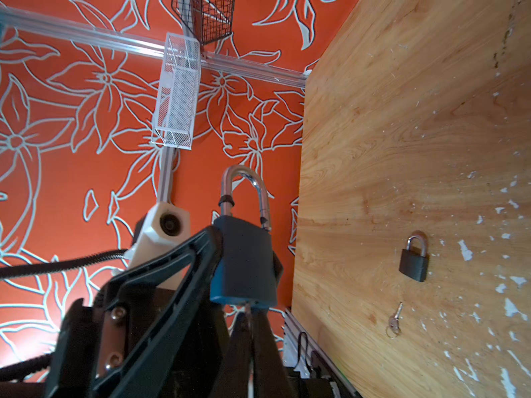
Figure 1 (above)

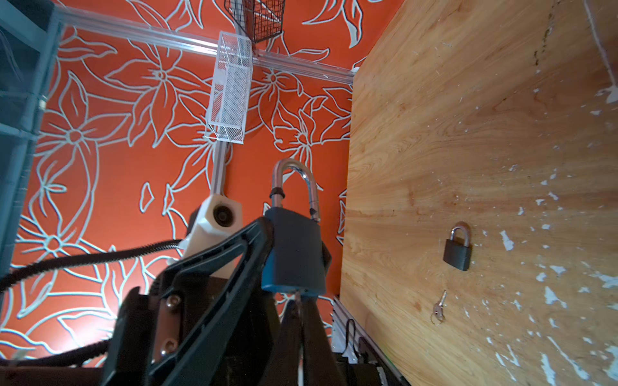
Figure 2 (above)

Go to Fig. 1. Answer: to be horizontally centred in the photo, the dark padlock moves left.
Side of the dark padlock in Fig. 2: right.
